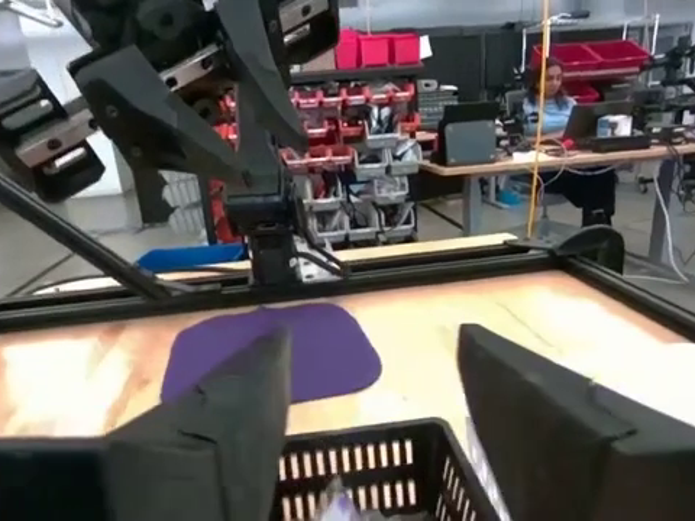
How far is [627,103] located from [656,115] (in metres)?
0.32

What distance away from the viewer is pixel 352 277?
1.892 feet

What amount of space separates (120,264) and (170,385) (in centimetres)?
19.5

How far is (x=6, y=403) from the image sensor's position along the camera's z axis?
1.286 feet

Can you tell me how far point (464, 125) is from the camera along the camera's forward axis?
6.851ft

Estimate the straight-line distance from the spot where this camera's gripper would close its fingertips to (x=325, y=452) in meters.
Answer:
0.16

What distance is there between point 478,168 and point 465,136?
157 mm

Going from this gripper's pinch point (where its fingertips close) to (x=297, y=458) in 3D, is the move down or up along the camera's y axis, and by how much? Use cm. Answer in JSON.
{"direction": "down", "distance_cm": 8.5}

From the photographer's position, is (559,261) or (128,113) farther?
(559,261)

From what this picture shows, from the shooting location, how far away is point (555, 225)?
132.18 inches

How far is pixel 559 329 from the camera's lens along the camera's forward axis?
457 mm

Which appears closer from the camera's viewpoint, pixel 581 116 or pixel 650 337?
pixel 650 337

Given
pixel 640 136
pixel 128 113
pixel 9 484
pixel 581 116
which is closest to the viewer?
pixel 9 484

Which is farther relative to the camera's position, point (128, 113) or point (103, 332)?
point (103, 332)

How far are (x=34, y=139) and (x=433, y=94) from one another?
448.5 centimetres

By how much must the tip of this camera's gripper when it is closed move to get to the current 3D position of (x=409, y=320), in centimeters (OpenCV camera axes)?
(5.9, 4.5, 38.8)

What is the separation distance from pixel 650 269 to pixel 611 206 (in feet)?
1.40

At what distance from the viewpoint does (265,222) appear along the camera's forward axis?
543mm

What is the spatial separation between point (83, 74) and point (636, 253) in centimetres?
326.1

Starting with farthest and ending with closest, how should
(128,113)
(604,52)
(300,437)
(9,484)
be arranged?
(604,52), (300,437), (128,113), (9,484)

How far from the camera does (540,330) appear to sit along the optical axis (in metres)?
0.46

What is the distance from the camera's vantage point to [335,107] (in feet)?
6.84

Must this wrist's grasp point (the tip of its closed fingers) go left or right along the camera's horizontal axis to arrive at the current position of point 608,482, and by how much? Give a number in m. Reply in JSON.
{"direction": "right", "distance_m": 0.026}

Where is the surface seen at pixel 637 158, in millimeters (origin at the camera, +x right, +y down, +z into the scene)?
(1367, -481, 2240)

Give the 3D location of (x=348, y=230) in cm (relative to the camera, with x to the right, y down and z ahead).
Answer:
(0.1, -13.9, 220.0)

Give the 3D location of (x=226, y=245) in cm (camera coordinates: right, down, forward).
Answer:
(-62.8, -7.9, 239.6)

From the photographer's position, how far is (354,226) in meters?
2.22
